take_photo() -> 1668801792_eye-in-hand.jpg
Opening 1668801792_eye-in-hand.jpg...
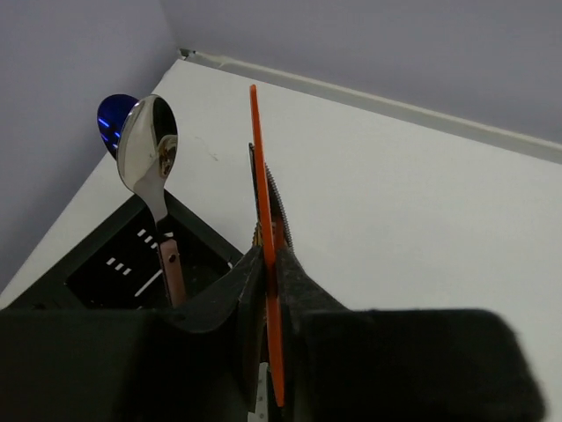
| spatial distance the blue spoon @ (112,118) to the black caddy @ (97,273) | 104 mm |
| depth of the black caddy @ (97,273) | 234 mm |
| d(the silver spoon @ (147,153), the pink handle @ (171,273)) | 87 mm |
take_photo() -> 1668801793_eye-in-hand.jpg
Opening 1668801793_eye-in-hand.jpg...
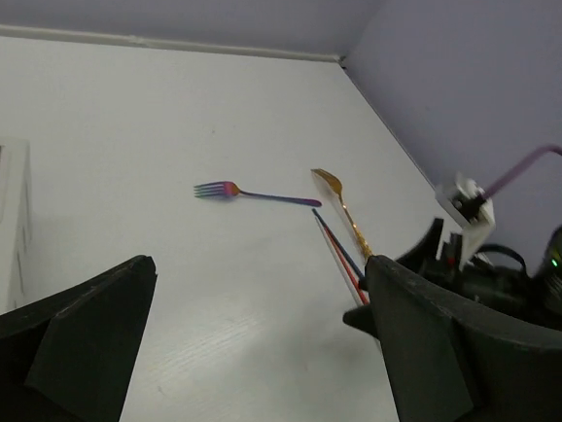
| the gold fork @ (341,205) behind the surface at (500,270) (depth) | 292 mm |
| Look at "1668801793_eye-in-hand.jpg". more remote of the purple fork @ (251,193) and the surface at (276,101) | the surface at (276,101) |
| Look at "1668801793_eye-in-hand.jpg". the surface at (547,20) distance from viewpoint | 674 mm |
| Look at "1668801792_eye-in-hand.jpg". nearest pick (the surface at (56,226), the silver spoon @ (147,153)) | the silver spoon @ (147,153) |
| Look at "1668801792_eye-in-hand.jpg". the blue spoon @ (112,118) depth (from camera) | 209 mm |
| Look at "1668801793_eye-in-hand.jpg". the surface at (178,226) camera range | 467 mm |
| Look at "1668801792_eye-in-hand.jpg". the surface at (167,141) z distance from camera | 213 mm |
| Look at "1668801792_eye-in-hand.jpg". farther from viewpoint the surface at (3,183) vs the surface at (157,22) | the surface at (157,22) |
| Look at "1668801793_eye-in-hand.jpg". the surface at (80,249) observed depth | 394 mm |
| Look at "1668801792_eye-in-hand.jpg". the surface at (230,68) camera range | 494 mm |
